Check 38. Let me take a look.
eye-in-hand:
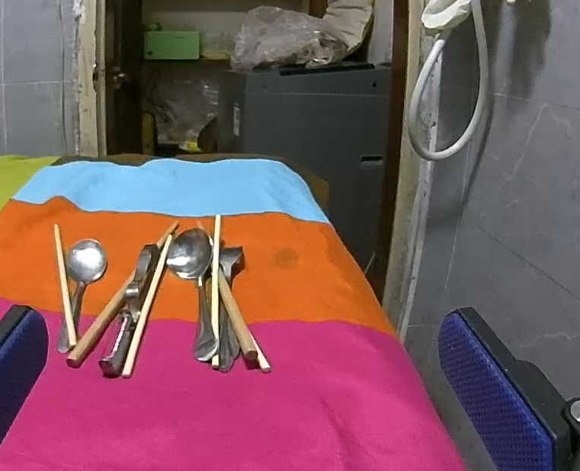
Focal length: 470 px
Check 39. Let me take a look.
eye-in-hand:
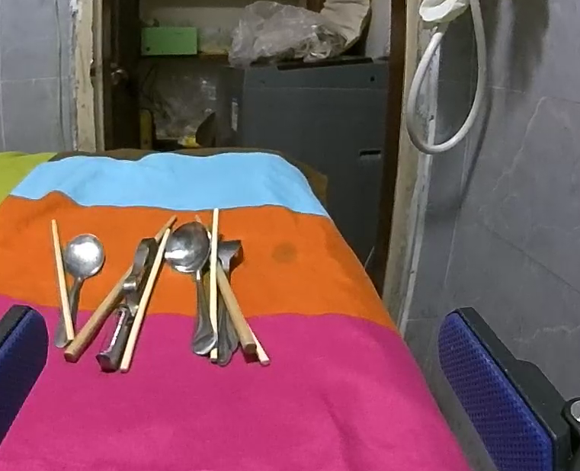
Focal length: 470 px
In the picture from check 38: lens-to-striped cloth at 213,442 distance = 21 cm.
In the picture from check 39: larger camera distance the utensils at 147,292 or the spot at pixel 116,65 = The spot at pixel 116,65.
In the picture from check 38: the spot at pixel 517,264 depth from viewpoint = 85 cm.
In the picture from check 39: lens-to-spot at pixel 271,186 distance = 54 cm.
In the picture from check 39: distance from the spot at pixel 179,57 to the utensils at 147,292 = 184 cm.
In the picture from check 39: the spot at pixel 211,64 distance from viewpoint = 202 cm.
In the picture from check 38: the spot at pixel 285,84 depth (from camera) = 126 cm.
